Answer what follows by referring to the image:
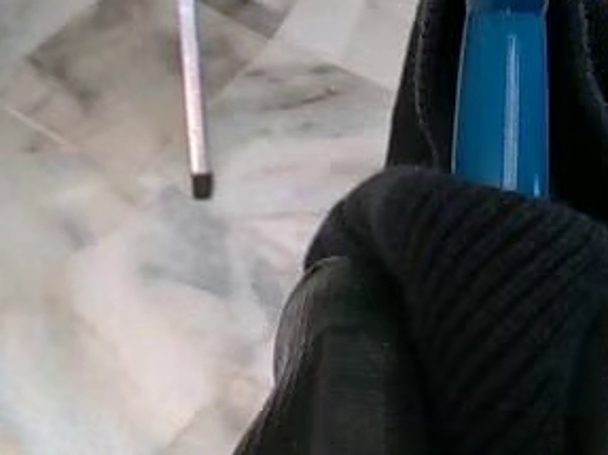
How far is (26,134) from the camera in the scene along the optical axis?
3.876 ft

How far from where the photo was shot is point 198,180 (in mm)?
1073

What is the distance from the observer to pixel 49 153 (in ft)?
3.786

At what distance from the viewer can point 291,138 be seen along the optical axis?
45.02 inches

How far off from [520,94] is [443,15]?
0.024 metres

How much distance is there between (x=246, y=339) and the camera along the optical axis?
94.3 centimetres

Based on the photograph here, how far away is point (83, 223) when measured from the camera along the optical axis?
1.069 meters

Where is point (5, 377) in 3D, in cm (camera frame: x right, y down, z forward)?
(-31.4, 16.0, 94.1)

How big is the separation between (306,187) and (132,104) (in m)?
0.294

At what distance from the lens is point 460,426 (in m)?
0.059

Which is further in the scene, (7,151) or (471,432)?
(7,151)

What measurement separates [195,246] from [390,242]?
96.9 centimetres

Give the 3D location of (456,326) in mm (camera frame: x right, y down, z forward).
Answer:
(11, 7, 62)

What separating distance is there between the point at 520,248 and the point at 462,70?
0.048 m

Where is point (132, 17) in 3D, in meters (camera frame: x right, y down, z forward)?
(-0.259, -0.321, 1.343)

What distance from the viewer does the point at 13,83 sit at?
1.253 m

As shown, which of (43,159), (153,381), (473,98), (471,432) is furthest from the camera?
(43,159)

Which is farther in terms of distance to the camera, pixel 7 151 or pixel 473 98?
pixel 7 151

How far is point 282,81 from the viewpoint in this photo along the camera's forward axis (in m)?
1.221

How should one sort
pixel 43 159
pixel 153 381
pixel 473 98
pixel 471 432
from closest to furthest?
pixel 471 432 → pixel 473 98 → pixel 153 381 → pixel 43 159

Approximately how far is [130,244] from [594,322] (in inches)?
39.52

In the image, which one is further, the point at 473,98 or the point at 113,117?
the point at 113,117
